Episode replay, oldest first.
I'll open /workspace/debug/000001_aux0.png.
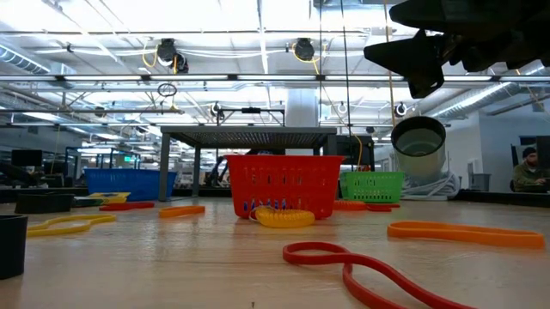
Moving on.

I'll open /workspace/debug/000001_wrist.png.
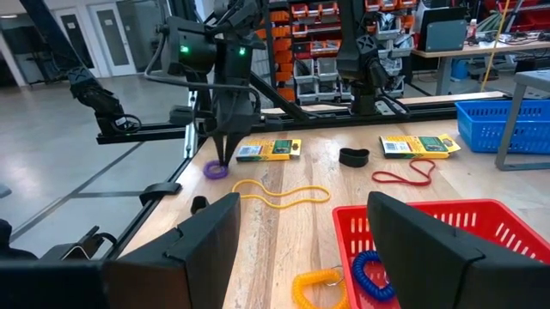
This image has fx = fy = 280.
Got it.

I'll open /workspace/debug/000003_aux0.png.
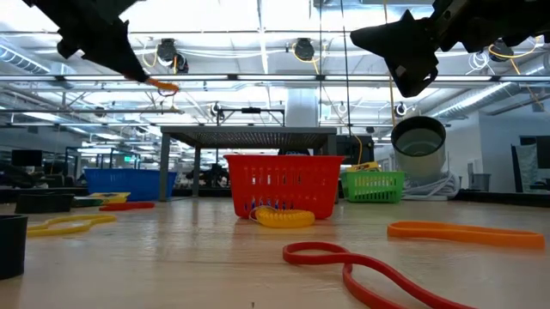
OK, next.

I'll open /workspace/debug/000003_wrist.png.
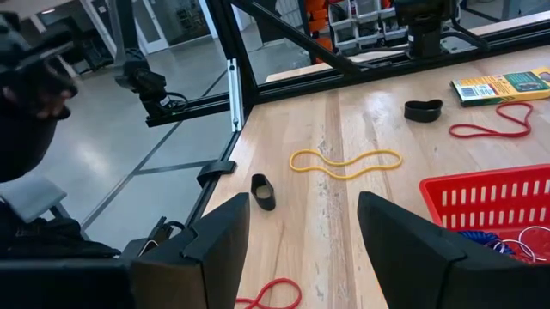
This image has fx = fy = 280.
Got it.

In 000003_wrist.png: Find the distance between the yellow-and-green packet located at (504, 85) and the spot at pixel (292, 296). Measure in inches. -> 16.0 inches.
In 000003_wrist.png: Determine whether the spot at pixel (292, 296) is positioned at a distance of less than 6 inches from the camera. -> No.
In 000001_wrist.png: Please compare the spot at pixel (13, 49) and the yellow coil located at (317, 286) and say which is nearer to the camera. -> The yellow coil located at (317, 286).
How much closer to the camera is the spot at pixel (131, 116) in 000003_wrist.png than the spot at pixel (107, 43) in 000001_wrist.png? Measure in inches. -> 34.8 inches.
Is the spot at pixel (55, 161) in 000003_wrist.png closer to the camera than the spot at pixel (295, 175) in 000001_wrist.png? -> No.
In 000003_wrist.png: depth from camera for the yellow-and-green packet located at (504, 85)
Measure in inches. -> 15.3 inches.
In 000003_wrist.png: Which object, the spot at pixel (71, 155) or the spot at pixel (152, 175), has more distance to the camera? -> The spot at pixel (71, 155).
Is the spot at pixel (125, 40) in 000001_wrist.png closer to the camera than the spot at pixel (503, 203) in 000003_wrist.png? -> No.
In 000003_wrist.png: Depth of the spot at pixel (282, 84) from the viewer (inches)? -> 24.8 inches.
